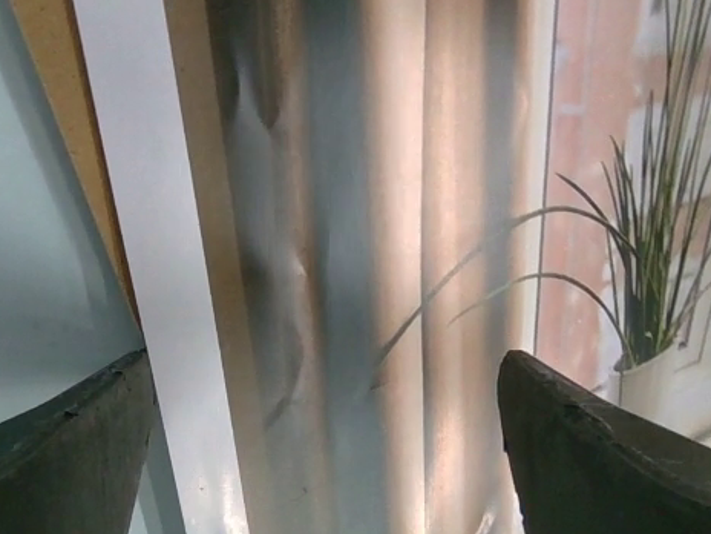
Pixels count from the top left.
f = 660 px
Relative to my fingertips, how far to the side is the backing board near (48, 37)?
Left by 51 mm
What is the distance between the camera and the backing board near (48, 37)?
121 mm
